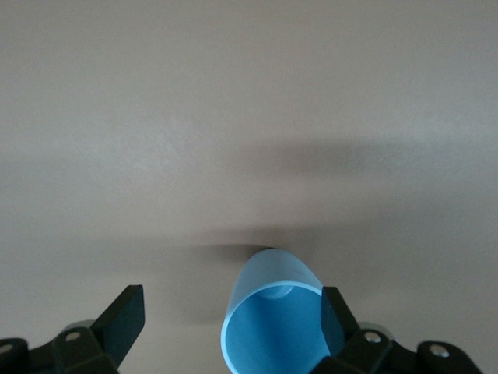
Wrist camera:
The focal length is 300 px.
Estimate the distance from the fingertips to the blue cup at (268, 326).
I'd put it at 9 centimetres.

